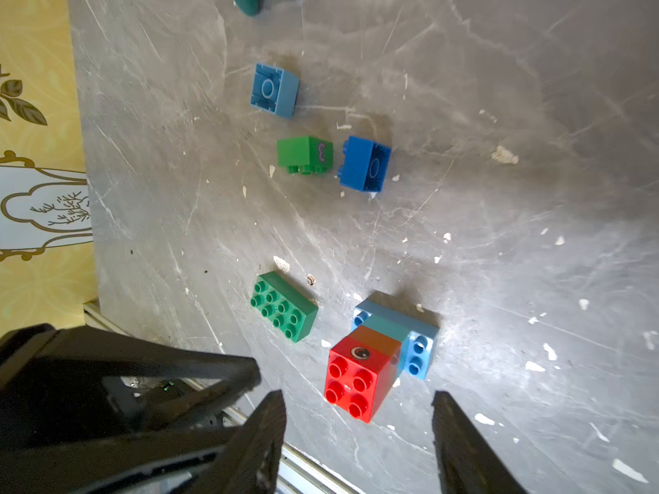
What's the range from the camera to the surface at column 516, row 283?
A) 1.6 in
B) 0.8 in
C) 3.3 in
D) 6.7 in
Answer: D
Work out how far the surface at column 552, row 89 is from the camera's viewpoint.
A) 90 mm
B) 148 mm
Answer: B
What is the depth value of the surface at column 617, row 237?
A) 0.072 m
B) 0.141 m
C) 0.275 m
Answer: B
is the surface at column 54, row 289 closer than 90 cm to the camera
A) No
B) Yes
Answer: B
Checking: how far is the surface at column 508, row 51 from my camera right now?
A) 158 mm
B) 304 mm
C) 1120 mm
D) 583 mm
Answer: A
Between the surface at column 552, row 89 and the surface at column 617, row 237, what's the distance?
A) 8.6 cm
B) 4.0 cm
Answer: A
